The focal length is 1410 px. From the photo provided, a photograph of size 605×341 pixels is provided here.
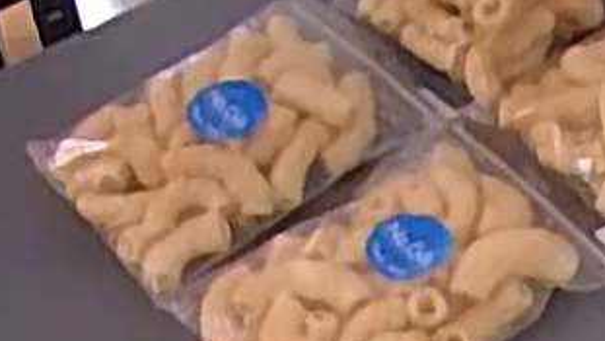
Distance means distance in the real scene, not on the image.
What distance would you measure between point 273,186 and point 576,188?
112mm

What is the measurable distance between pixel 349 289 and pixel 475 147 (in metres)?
0.085

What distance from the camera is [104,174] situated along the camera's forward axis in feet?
1.747

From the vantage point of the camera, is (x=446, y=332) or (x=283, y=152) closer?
(x=446, y=332)

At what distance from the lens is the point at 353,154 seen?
1.784ft

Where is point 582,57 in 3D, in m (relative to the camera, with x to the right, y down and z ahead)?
(0.110, -0.045, 0.550)

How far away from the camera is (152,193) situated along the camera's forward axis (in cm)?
52.2

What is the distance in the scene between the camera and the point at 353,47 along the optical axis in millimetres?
582

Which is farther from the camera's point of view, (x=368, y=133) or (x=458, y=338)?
(x=368, y=133)

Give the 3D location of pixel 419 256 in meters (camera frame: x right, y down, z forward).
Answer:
(0.040, 0.029, 0.481)

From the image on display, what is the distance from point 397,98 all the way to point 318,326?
12.2 cm

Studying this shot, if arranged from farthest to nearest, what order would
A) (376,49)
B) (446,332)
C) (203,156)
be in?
(376,49) → (203,156) → (446,332)

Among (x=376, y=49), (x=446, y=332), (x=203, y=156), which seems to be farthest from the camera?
(x=376, y=49)

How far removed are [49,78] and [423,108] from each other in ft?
0.619

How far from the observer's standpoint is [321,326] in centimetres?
47.1

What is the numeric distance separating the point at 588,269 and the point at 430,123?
93 mm

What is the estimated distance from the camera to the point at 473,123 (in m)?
0.541

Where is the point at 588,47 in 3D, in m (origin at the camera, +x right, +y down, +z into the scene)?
(0.114, -0.049, 0.557)

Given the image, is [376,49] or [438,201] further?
[376,49]

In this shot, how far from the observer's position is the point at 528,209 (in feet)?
1.663

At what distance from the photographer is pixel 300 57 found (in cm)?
56.7

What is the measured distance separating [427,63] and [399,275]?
0.124 metres

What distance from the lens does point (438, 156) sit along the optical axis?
52.4 cm
